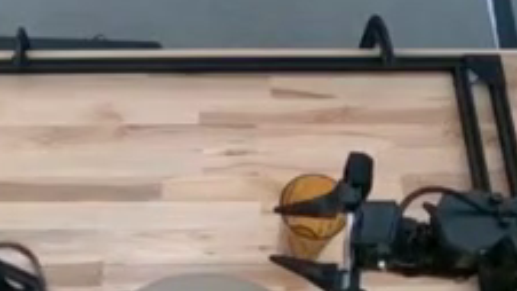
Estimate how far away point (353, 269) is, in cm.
76.0
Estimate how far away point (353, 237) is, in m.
0.760
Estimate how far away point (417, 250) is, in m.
0.741
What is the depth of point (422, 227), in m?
0.752
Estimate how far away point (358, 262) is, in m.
0.758
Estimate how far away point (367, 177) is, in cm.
77.3
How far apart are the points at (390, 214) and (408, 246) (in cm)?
6.4
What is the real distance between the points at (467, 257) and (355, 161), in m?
0.151
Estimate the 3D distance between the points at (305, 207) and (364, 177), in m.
0.070
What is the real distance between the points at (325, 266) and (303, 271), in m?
0.029
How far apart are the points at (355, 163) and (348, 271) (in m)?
0.114
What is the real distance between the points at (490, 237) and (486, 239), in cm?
0.5
